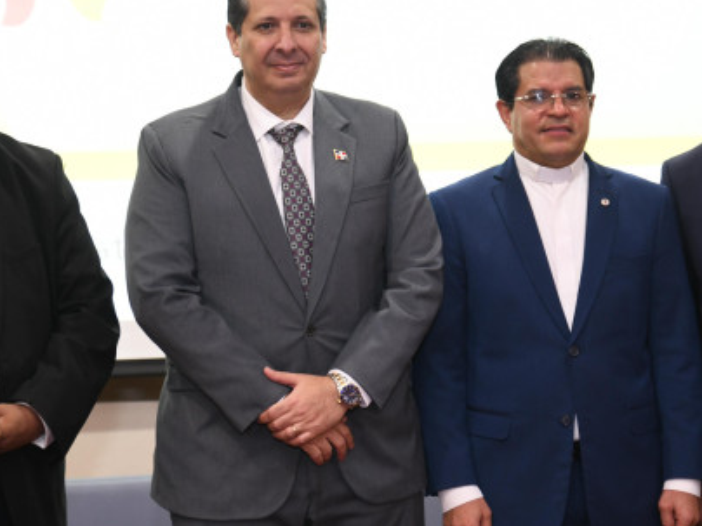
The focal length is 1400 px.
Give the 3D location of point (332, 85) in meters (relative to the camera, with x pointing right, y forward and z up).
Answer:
(-0.07, 5.03, 0.64)

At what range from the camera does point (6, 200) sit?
276 centimetres

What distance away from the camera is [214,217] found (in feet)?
8.85

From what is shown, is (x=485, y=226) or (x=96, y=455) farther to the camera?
(x=96, y=455)

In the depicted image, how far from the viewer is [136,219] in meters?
2.74

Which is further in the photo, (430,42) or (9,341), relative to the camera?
(430,42)

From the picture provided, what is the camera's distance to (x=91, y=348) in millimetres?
2776

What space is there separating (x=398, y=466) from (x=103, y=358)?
63 cm

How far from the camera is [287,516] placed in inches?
103

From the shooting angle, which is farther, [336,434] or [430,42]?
[430,42]

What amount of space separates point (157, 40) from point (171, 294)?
2521 mm

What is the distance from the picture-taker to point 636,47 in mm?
5124

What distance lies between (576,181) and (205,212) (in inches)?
33.3

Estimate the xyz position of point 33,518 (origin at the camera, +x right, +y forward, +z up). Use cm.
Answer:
(-60, 266, -48)

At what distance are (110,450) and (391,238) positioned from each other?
2.76 metres

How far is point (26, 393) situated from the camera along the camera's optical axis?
2.65 meters

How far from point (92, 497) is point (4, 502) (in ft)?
7.75

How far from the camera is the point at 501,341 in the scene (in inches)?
114

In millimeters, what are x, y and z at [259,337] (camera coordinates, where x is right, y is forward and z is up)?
(-174, 2670, -143)

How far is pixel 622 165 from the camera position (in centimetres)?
514

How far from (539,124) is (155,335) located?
36.5 inches
